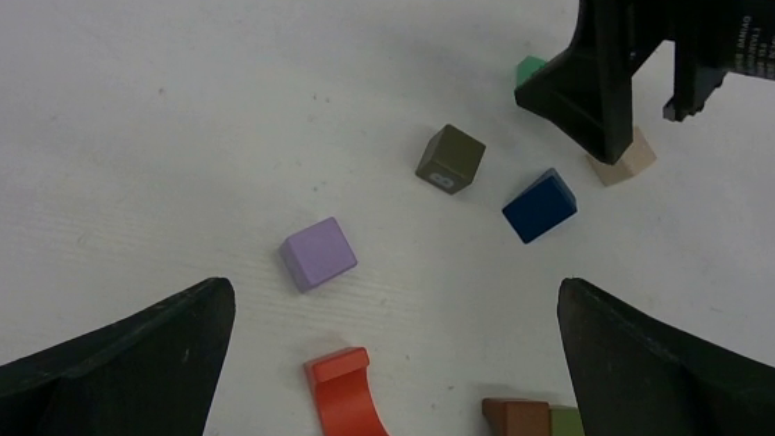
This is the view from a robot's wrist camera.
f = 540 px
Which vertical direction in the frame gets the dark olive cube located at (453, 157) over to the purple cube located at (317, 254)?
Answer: down
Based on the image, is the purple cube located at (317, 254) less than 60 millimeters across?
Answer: Yes.
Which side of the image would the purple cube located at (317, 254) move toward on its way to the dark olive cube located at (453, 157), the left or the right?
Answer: right
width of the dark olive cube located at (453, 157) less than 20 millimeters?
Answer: No.
